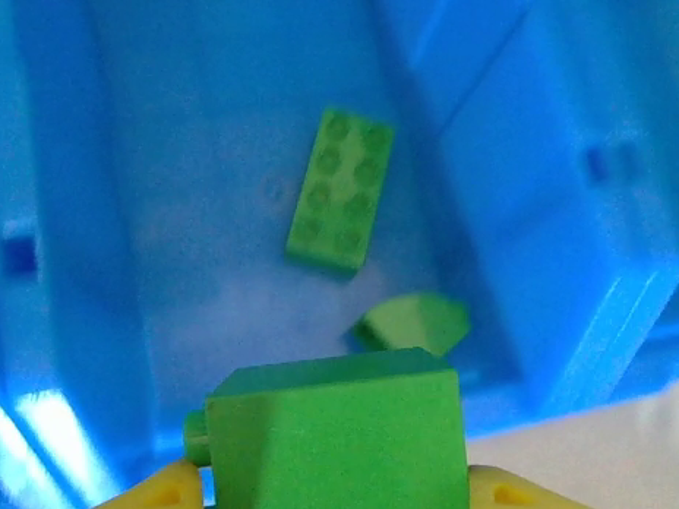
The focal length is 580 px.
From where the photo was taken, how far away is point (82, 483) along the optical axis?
0.14 m

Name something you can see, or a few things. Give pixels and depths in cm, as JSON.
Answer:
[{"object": "green lego", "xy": [338, 473], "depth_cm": 8.1}]

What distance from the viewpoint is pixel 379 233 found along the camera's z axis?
25.2 centimetres

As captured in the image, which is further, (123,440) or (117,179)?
(117,179)

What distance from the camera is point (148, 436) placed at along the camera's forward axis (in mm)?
196

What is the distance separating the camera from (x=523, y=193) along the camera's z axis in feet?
0.59

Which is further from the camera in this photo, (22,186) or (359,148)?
(359,148)

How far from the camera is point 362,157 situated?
241mm

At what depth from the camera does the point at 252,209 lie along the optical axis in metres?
0.25

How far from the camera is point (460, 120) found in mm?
213

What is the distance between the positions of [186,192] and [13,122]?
4.50 inches

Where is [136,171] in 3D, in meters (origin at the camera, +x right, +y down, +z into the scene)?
(-0.085, -0.035, 0.242)

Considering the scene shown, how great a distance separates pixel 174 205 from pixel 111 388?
10.2 centimetres

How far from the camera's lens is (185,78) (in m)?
0.26

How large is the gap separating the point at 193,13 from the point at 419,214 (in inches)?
5.40

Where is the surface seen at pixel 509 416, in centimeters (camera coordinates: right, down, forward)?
(5.6, 5.3, 18.6)

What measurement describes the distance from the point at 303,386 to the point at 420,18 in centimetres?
19.3

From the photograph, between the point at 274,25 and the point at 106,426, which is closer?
the point at 106,426
